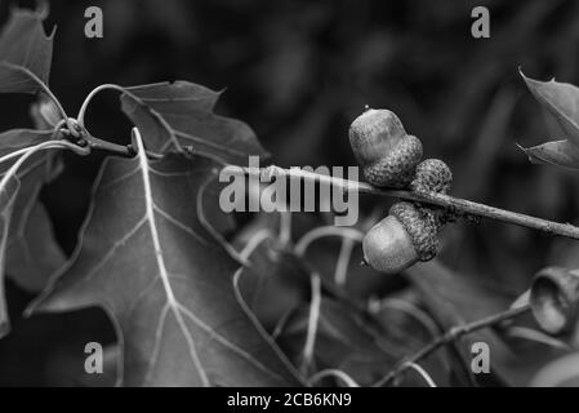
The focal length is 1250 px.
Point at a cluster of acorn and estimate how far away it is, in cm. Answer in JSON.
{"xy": [399, 172], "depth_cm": 31.4}
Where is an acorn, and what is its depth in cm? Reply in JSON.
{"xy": [384, 149], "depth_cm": 31.4}
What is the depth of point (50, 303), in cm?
34.0
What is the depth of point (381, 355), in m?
0.379
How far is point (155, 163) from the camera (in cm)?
33.7
